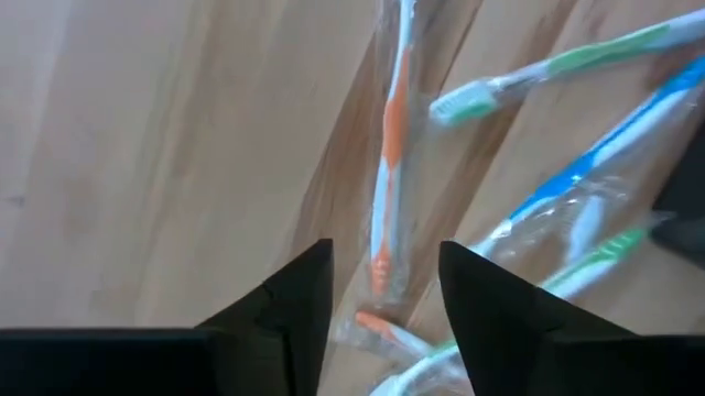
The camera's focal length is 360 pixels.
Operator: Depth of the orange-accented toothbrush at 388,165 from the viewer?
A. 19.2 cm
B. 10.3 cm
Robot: A
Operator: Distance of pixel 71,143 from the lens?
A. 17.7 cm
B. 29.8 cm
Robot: A
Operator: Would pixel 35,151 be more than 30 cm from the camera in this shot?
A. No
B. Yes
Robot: A
